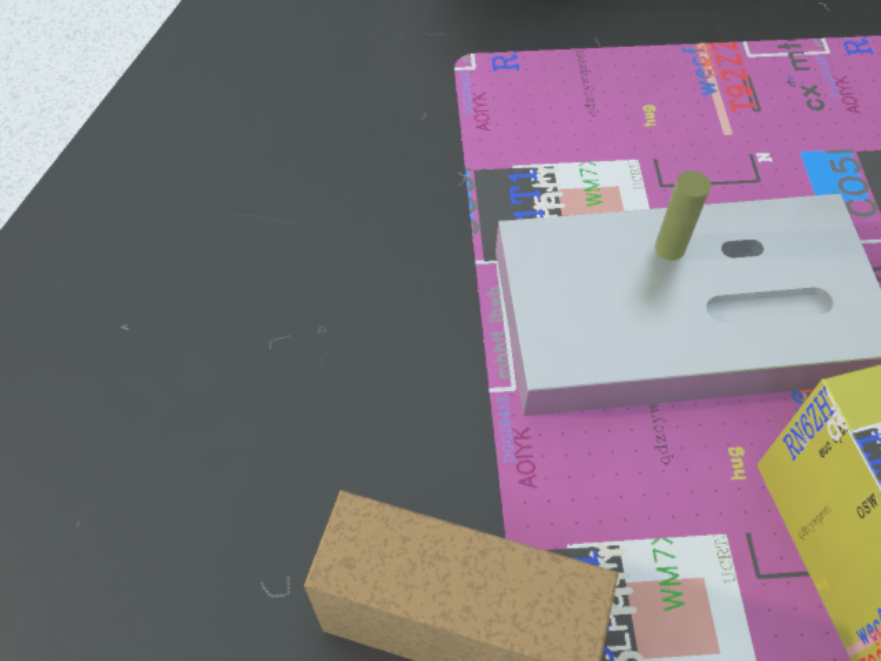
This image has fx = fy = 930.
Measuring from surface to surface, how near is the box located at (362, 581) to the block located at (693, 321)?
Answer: 7.1 cm
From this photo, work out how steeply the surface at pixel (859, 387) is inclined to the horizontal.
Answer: 0°
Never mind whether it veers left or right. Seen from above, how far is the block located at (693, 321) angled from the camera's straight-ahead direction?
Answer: 83°
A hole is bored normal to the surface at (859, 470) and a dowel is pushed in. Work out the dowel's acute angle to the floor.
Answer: 0°
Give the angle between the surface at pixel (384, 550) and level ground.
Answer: 0°
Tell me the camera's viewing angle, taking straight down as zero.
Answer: 31°
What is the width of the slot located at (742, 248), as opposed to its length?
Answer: 0.9 cm
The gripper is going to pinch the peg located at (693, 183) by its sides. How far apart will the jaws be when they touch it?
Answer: 1.3 cm
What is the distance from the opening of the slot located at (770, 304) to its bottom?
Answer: 0.5 cm
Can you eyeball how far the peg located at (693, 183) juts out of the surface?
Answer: 4.1 cm
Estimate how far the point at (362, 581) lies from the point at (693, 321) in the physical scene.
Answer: 17.3 cm
